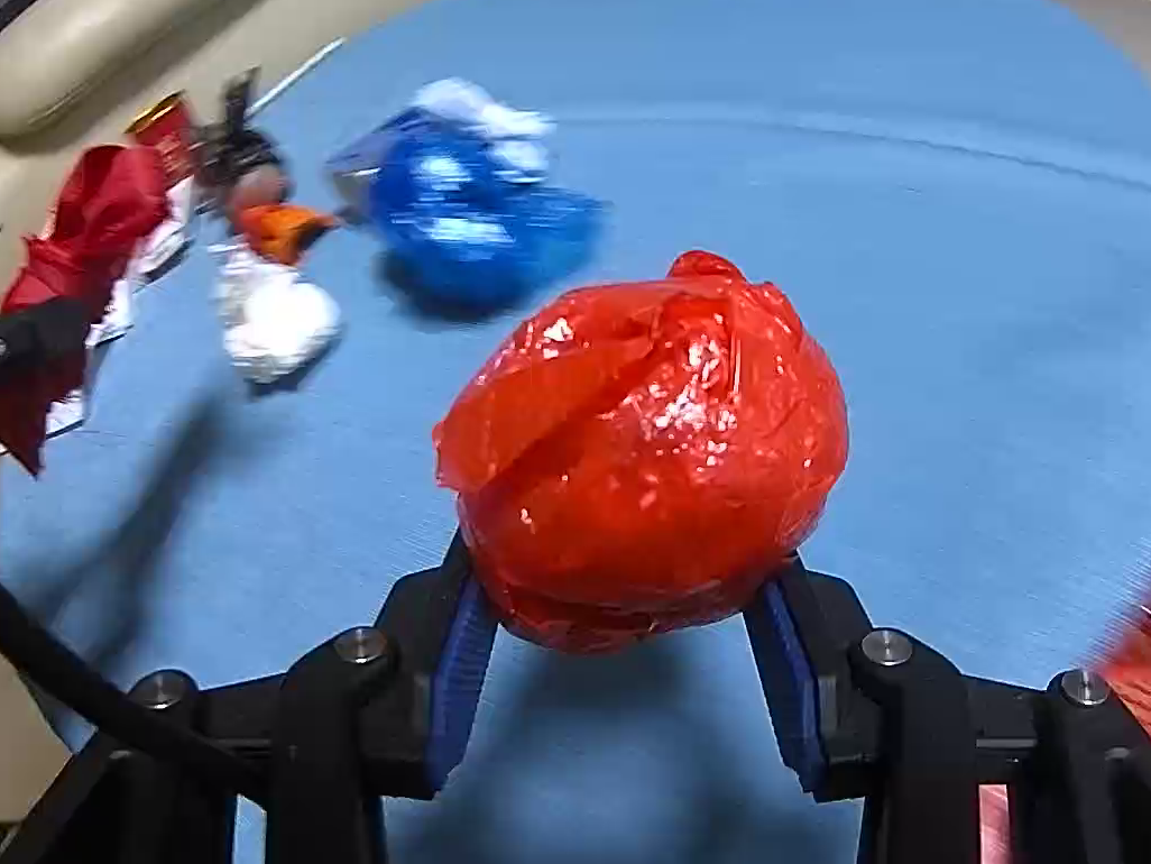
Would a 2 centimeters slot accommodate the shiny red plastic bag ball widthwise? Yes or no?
no
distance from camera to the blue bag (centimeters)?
about 28.1 centimeters
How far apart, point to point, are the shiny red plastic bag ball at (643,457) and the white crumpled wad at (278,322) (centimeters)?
about 26.1 centimeters
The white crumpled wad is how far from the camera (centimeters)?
about 29.2 centimeters
